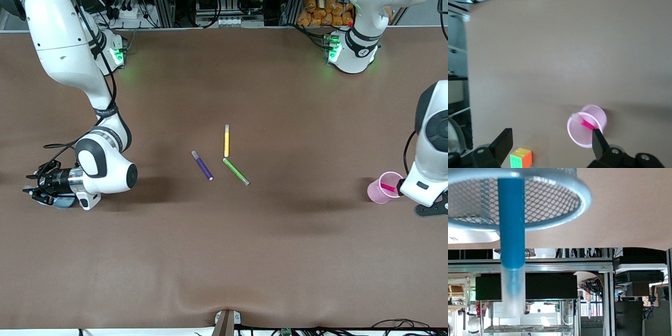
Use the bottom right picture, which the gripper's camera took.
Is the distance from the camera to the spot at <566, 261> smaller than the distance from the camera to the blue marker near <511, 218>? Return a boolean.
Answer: False
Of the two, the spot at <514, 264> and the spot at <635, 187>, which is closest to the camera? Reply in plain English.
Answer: Looking at the spot at <514, 264> and the spot at <635, 187>, the camera sits closer to the spot at <514, 264>.
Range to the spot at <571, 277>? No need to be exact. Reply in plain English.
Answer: The depth of the spot at <571, 277> is 141 cm.
